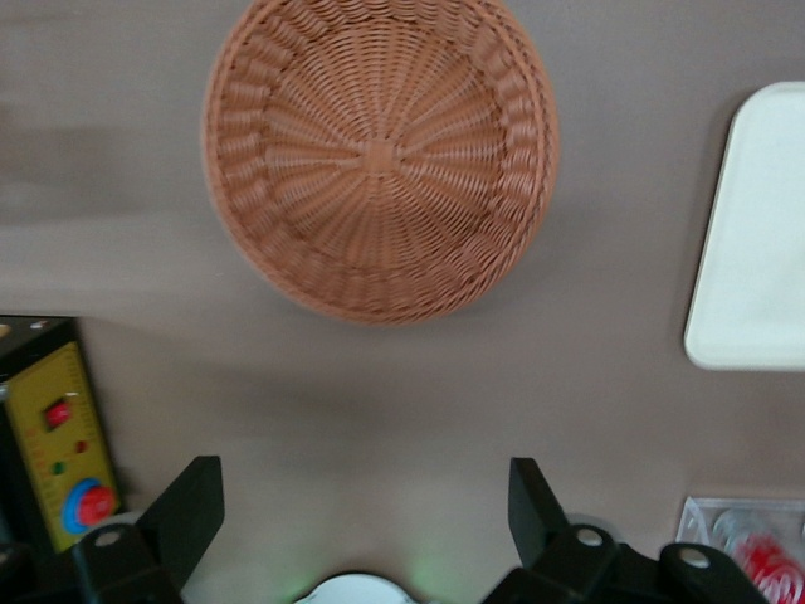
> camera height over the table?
0.47 m
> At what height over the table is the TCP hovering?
0.34 m
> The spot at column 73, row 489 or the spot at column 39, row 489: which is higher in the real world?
the spot at column 39, row 489
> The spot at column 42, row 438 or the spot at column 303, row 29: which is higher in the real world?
the spot at column 42, row 438
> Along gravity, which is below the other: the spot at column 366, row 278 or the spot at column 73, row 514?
the spot at column 366, row 278
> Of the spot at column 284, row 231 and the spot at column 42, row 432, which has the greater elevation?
the spot at column 42, row 432
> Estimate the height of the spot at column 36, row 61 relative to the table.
0.00 m
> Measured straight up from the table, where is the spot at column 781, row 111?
0.00 m
